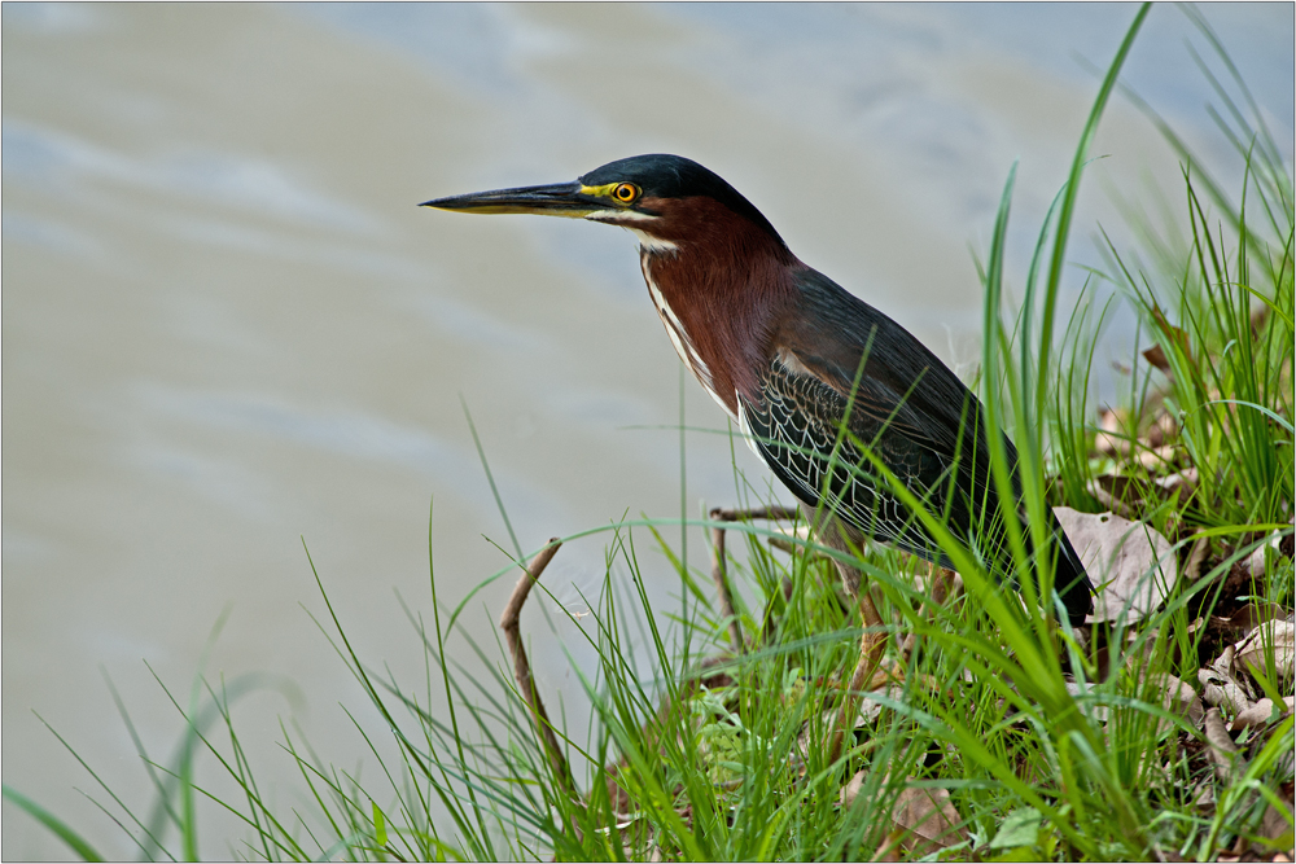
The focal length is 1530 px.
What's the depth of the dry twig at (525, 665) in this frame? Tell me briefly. The distance between the lens and the dry twig at (525, 665) is 547 millimeters.
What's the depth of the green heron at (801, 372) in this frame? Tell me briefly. The distance between the lens and the green heron at (801, 372) is 608 millimeters.
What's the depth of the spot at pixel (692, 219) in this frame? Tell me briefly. The distance between the lens and the spot at pixel (692, 219) is 603 millimeters.
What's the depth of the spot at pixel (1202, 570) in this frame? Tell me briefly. The distance between the lens and the spot at pixel (1202, 570) is 582 millimeters.
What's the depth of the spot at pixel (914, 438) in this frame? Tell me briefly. The distance between the lens and the spot at pixel (914, 438) is 604 millimeters.
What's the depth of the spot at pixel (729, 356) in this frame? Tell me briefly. The distance between the lens and the spot at pixel (729, 356) is 624 millimeters.
